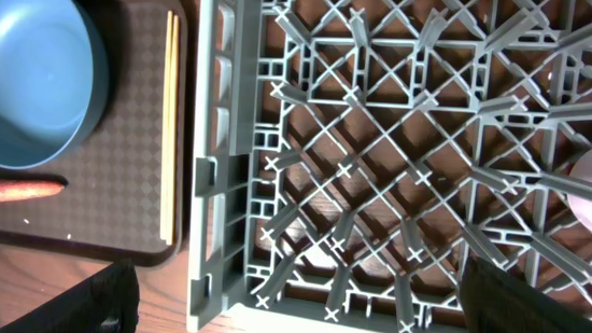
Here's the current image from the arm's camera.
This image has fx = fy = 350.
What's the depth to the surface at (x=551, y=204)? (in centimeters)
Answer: Approximately 28.9 cm.
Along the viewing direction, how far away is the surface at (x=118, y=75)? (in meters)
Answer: 0.382 m.
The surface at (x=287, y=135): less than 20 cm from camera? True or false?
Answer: False
